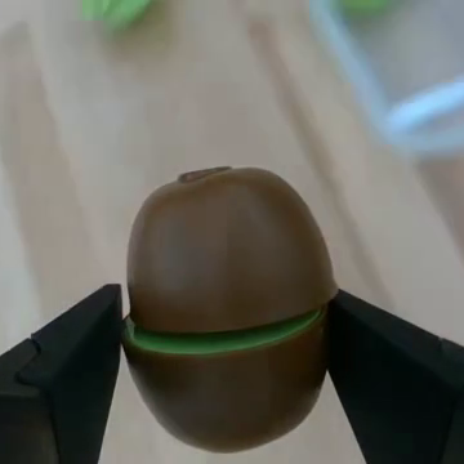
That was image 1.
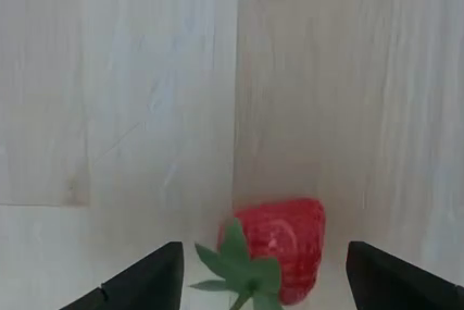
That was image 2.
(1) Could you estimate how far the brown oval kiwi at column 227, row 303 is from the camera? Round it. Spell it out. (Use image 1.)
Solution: four inches
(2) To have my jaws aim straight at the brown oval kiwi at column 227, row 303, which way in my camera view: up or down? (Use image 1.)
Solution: up
